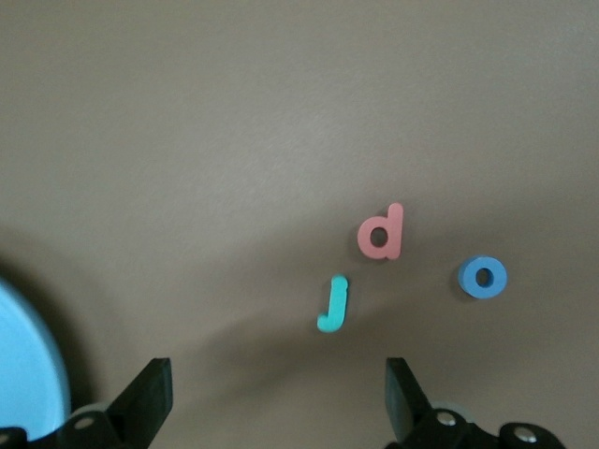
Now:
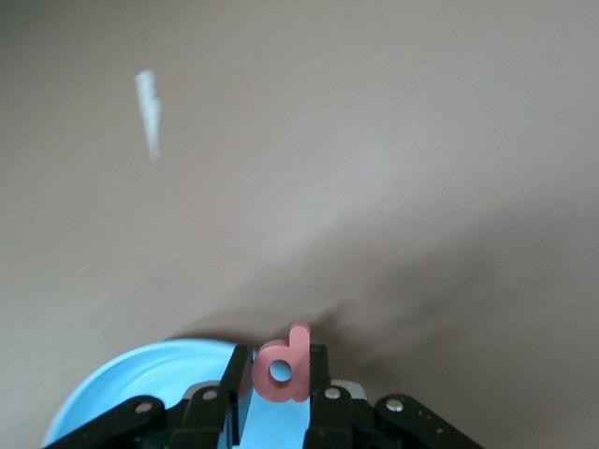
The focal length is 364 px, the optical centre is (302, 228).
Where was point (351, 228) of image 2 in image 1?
[77, 156]
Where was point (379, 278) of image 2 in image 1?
[98, 203]
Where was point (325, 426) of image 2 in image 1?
on the gripper
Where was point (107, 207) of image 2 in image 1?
out of view
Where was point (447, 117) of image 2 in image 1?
[167, 66]
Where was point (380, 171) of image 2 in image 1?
[106, 107]
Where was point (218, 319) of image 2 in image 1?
out of view
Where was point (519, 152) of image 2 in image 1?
[222, 106]
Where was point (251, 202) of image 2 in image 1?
out of view
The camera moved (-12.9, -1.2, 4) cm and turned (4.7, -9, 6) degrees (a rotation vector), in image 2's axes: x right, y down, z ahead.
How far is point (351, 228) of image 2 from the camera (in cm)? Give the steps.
Match in image 1: (77, 156)
Lens distortion: small
Corrected for the turn = (77, 156) rotated by (-4.7, 9, -6) degrees = (147, 210)
Shift in x = 147 - 351 = -204 px
Pixels from centre = 147 - 302 = -155 px
Depth = (focal length * move right - pixels from centre * move ahead) / shift = (364 * (-12.9) - (-155) * 4) / (-204) = (-4695.6 - (-620)) / (-204) = -4075.6 / (-204) = 20.0 cm
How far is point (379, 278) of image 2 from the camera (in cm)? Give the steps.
Match in image 1: (98, 203)
Lens distortion: small
Corrected for the turn = (98, 203) rotated by (-4.7, 9, -6) degrees = (168, 251)
Shift in x = 168 - 379 = -211 px
Pixels from centre = 168 - 302 = -134 px
Depth = (focal length * move right - pixels from centre * move ahead) / shift = (364 * (-12.9) - (-134) * 4) / (-211) = (-4695.6 - (-536)) / (-211) = -4159.6 / (-211) = 19.7 cm
